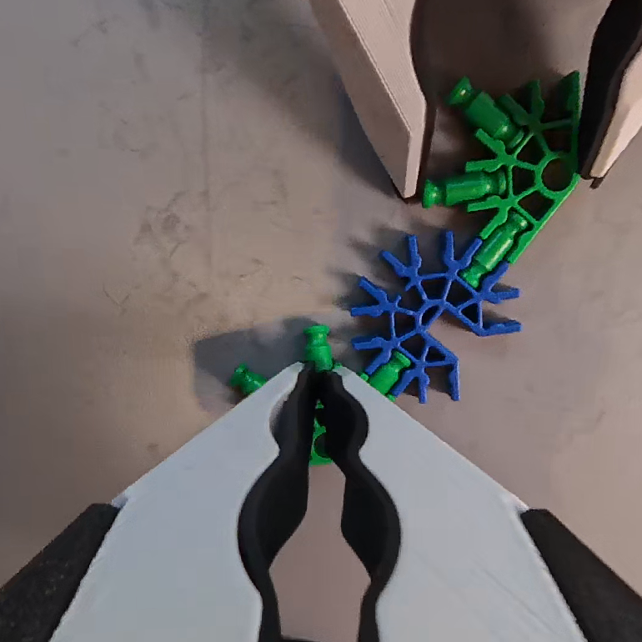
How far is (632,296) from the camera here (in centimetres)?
15.6

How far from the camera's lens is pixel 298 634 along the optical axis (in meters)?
0.168

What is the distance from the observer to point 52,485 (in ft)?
0.542

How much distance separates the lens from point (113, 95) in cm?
15.4

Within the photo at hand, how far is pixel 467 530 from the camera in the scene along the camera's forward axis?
0.089 metres

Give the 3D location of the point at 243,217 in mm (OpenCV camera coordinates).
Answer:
(-17, -21, 157)

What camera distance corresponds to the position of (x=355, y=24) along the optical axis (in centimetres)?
11.6

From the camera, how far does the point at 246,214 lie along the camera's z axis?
0.513ft

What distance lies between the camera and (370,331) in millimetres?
158

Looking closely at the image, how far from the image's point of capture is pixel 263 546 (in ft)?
0.321
